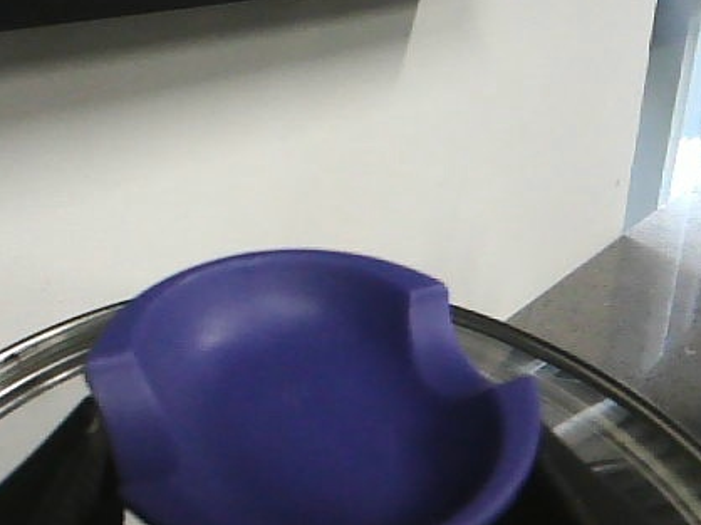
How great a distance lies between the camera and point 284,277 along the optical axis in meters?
0.13

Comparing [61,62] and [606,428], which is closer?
[606,428]

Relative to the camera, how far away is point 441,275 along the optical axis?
0.59m

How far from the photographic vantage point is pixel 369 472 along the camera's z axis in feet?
0.35

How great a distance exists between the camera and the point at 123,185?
1.142ft

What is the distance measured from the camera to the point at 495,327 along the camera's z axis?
7.67 inches

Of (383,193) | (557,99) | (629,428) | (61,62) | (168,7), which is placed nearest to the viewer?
(629,428)

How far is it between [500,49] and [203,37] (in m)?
0.27

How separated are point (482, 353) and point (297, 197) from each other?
10.43 inches

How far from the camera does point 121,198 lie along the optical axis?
13.77 inches

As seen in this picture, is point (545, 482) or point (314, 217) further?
point (314, 217)

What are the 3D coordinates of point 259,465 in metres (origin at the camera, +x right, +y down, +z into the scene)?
(-0.012, 0.026, 0.108)

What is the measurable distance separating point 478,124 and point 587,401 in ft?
1.37

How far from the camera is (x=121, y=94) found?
1.102ft

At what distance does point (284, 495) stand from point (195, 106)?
289 mm

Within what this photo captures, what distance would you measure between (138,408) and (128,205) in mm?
262

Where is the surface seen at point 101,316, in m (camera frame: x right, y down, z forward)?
(-0.057, 0.012, 0.188)

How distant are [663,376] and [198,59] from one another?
0.44 m

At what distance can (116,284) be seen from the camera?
1.178 feet

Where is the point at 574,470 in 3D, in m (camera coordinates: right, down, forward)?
(0.026, 0.025, 0.102)

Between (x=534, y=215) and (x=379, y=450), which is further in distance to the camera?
(x=534, y=215)

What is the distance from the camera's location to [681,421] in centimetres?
58.4

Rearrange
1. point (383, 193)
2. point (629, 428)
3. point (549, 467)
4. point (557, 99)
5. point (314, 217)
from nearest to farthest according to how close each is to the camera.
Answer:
point (549, 467) → point (629, 428) → point (314, 217) → point (383, 193) → point (557, 99)
